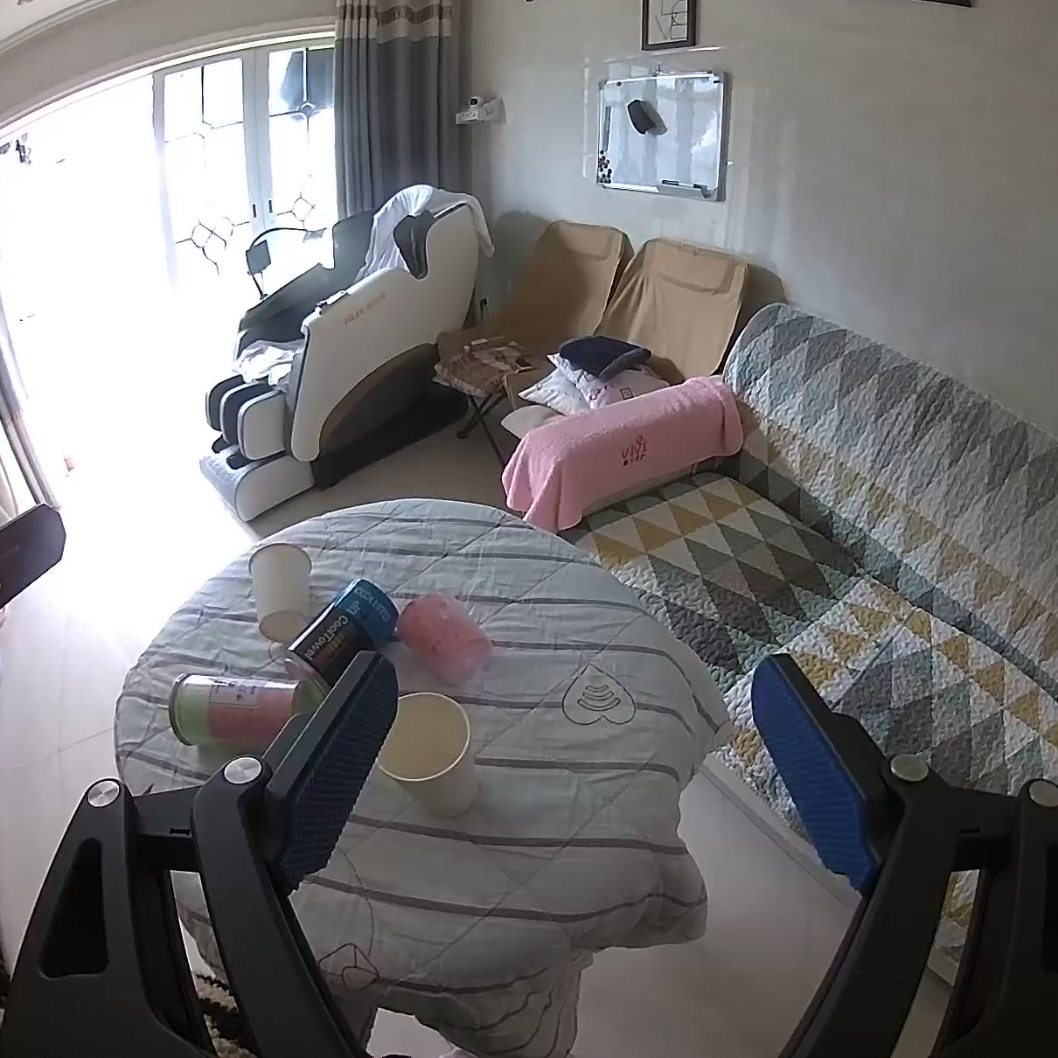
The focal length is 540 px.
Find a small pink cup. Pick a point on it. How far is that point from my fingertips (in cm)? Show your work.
Where the fingertips would meet: at (575, 669), depth ≈ 12.9 cm
Small pink cup: at (438, 629), depth ≈ 45.4 cm
Ahead = object depth - fingertip depth = 45.4 - 12.9 = 32.5 cm
Right of the fingertips ≈ -11.7 cm
Down from the fingertips ≈ 5.9 cm
Distance = sqrt(ahead^2 + right^2 + down^2) = sqrt(32.5^2 + (-11.7)^2 + 5.9^2) = 35.0 cm
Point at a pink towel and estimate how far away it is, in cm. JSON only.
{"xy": [569, 463], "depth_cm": 111.3}
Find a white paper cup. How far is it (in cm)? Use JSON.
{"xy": [277, 567], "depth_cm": 50.2}
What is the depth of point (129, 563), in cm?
156.8
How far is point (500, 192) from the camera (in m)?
2.290
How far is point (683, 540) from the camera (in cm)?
117.8
